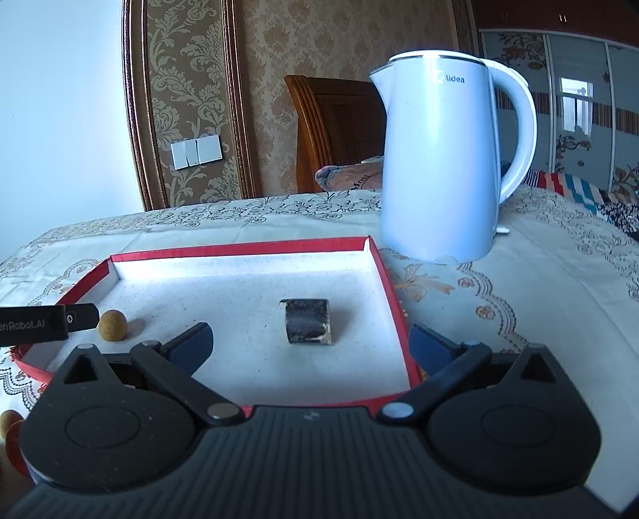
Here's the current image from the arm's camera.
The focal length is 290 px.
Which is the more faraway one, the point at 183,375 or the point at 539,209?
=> point at 539,209
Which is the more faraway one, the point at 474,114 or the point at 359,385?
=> point at 474,114
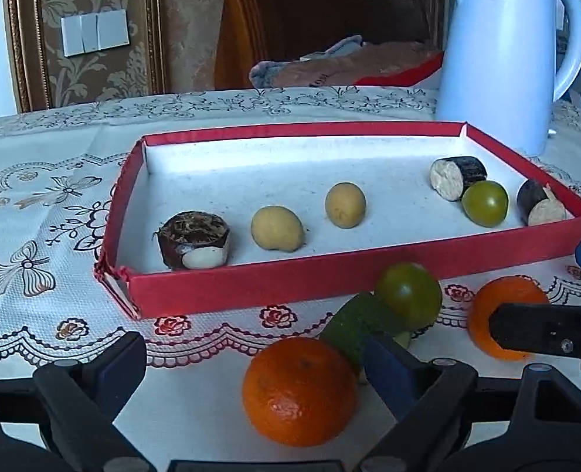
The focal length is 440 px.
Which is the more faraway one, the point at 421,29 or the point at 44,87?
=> point at 421,29
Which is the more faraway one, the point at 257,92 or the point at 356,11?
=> point at 356,11
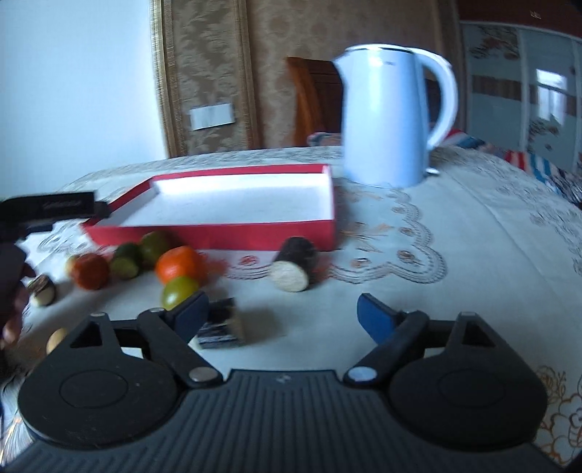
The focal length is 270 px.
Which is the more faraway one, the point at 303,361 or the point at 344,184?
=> point at 344,184
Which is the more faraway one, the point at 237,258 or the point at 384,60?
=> point at 384,60
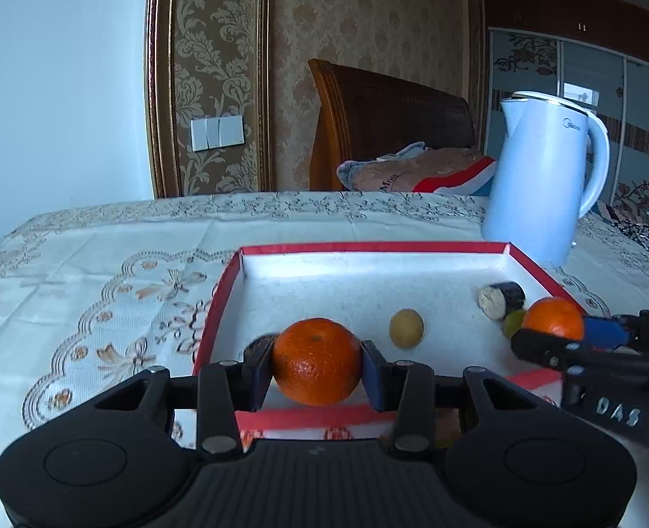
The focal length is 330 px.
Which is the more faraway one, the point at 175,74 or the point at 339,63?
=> point at 339,63
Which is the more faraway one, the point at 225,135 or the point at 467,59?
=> point at 467,59
